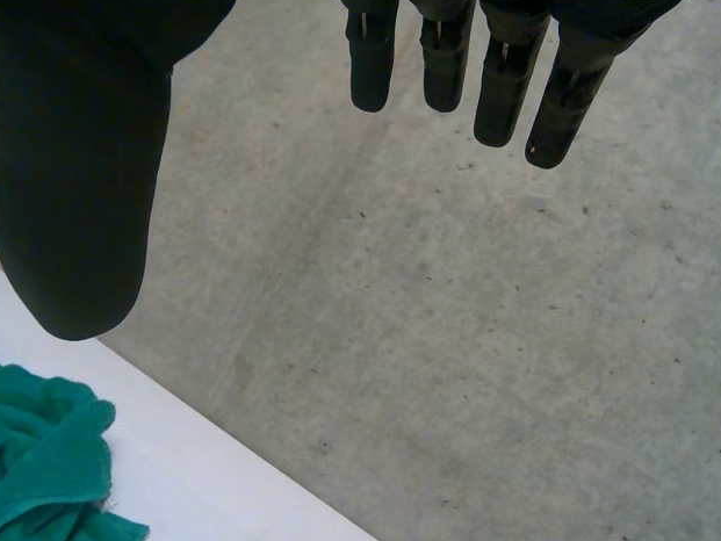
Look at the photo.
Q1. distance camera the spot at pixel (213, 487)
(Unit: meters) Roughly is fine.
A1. around 0.63 meters

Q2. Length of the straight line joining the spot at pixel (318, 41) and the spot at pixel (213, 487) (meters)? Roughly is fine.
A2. around 0.72 meters

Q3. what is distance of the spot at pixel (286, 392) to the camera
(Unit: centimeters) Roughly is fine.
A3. around 75 centimeters

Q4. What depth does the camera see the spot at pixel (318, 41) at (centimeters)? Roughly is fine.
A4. around 77 centimeters

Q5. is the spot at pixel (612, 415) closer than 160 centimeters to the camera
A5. yes

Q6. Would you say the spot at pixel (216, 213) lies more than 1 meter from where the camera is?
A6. no

